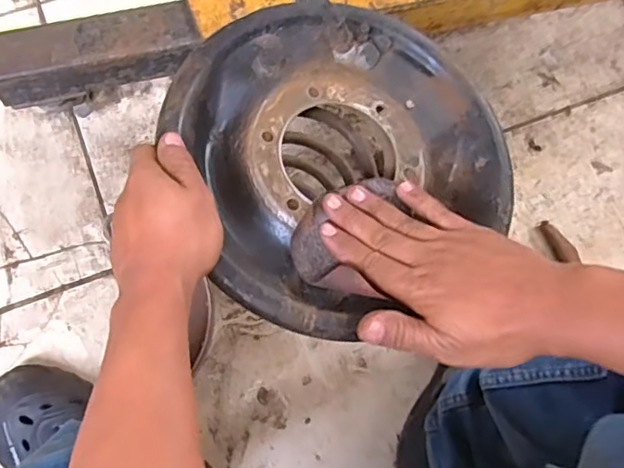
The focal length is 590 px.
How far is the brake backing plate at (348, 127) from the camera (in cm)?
44.8
